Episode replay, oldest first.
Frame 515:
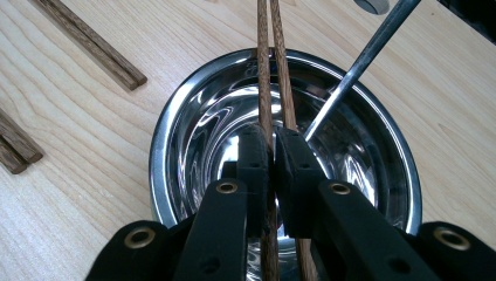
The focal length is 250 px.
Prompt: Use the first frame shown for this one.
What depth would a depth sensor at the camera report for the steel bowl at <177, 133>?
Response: Approx. 11.7 cm

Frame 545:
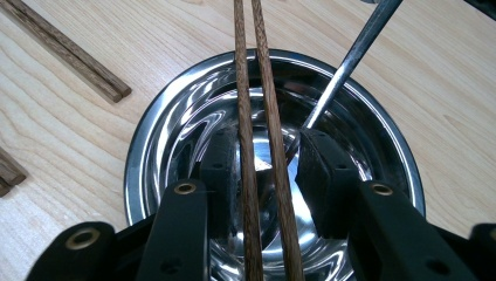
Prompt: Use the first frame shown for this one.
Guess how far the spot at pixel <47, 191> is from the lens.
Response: Approx. 13.8 cm

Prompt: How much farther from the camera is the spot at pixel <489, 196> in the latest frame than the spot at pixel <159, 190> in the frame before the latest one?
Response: 8.9 cm

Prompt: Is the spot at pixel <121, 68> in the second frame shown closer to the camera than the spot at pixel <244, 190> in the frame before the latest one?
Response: No

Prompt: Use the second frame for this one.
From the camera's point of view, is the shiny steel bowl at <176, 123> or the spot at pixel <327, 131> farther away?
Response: The spot at pixel <327, 131>

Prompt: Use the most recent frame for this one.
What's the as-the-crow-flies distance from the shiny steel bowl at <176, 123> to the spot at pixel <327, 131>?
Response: Approx. 8.8 cm

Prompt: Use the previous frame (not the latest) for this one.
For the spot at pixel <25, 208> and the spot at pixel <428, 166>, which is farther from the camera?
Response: The spot at pixel <428, 166>

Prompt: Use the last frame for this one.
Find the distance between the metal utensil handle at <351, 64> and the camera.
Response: Approx. 13.7 cm

